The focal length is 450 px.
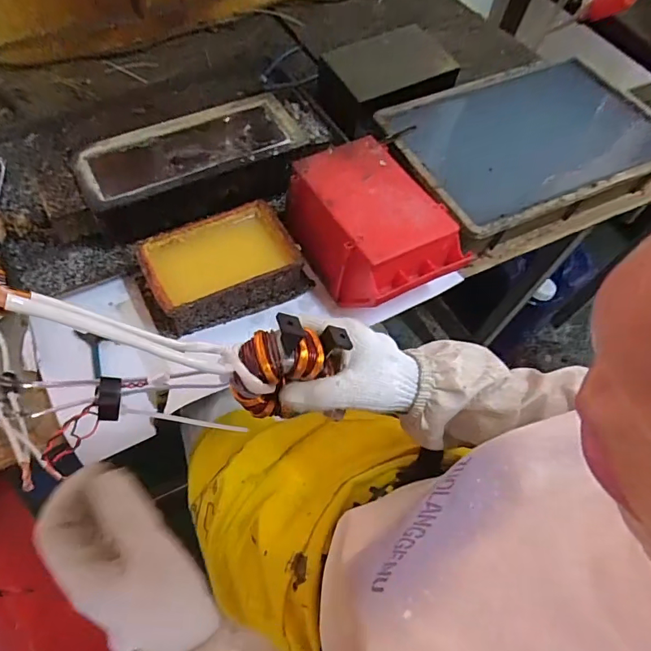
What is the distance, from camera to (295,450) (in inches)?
20.80

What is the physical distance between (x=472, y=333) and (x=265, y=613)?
120.1 centimetres

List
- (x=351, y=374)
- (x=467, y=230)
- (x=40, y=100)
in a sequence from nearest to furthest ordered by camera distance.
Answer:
(x=351, y=374)
(x=467, y=230)
(x=40, y=100)

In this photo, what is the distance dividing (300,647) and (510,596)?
0.870ft

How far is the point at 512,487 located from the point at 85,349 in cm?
54.6

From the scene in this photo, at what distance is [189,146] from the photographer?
70.4cm

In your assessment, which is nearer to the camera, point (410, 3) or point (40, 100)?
point (40, 100)

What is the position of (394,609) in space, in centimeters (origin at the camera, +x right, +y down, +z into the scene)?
(3.6, 15.3, 23.1)

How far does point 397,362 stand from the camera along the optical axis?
0.376 metres

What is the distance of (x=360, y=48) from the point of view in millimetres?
897

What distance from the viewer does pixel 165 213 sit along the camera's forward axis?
0.678 meters

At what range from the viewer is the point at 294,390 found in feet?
1.123

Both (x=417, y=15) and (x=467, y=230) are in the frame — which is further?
(x=417, y=15)

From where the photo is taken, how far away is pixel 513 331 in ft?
5.535

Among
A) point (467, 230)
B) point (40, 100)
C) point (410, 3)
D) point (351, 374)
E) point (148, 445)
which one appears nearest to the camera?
point (351, 374)

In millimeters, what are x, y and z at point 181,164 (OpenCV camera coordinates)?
(-219, -233, 686)

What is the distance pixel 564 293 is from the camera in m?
1.407

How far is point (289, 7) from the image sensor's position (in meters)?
1.148

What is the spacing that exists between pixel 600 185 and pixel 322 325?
2.076 ft

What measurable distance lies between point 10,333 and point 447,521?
2.028ft

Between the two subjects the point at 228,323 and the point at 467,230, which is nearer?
the point at 228,323

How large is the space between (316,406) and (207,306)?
297mm

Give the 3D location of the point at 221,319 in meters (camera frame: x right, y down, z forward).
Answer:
(-0.150, -0.006, 0.628)
